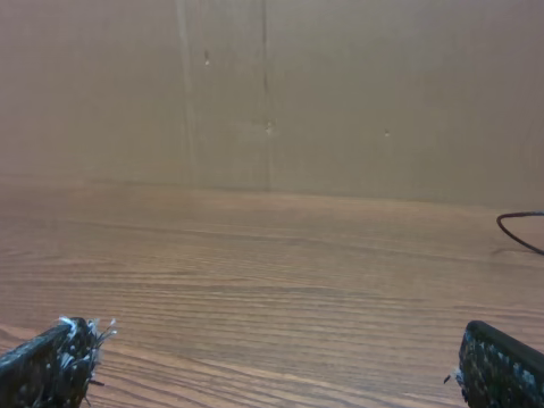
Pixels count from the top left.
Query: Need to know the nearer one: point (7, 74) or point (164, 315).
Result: point (164, 315)
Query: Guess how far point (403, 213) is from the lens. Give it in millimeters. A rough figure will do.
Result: 564
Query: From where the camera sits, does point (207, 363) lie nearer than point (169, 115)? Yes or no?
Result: yes
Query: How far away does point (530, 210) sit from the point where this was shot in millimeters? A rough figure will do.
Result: 561
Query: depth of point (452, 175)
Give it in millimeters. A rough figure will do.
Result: 571
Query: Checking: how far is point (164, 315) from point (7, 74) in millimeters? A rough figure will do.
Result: 622
